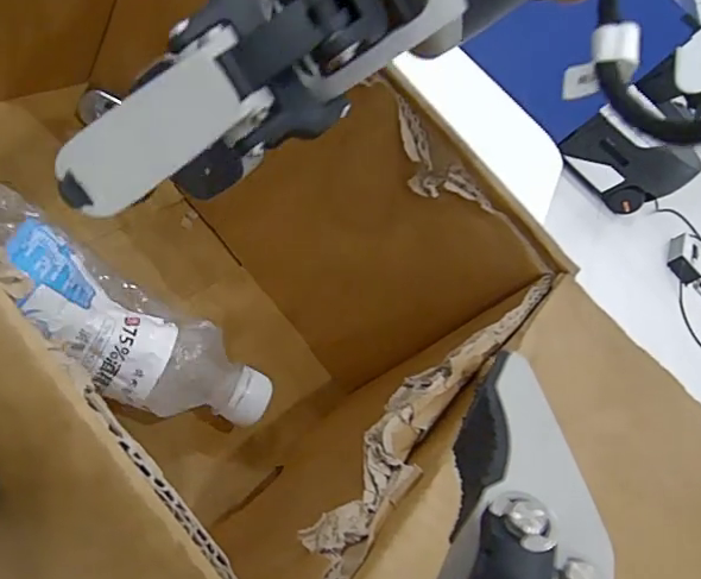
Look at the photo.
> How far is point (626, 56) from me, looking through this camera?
6.5 in from the camera.
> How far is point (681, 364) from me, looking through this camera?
94.2 in from the camera.
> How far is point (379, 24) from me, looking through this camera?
6.2 in from the camera.
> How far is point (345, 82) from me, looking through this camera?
6.4 in from the camera.
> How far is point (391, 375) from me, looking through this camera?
13.3 in from the camera.
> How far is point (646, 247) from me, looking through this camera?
109.4 in from the camera.
